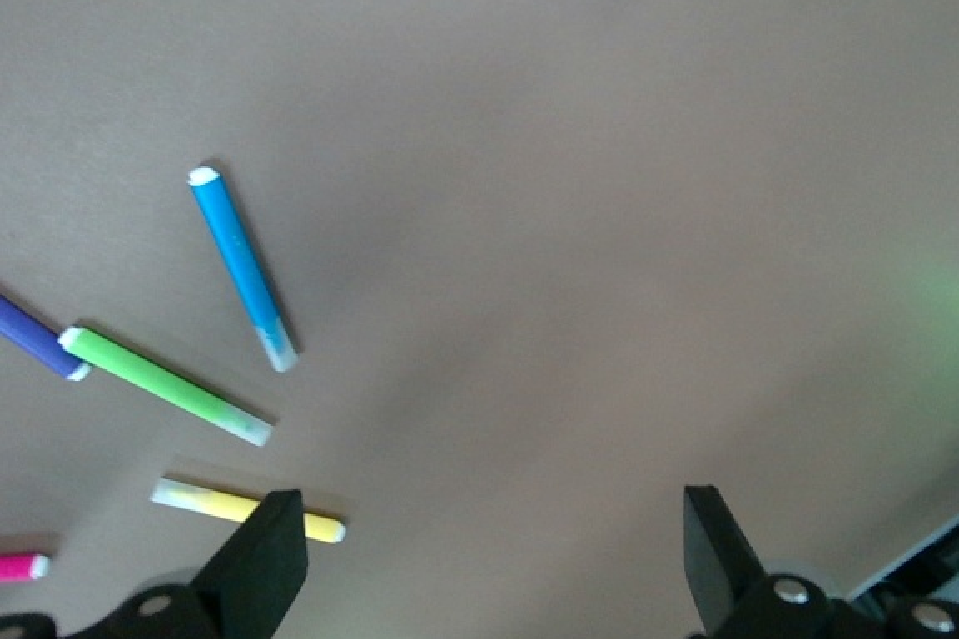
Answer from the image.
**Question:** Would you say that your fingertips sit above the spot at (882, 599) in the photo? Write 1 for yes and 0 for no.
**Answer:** 1.

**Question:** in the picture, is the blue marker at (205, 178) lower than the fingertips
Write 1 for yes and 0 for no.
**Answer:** 0.

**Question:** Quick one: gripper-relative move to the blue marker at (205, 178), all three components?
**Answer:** 6.4 in left, 3.3 in up and 7.3 in forward from the fingertips.

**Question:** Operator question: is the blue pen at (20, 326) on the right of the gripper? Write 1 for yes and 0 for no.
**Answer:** 0

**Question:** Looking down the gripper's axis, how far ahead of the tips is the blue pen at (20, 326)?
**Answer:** Something like 7.7 in.

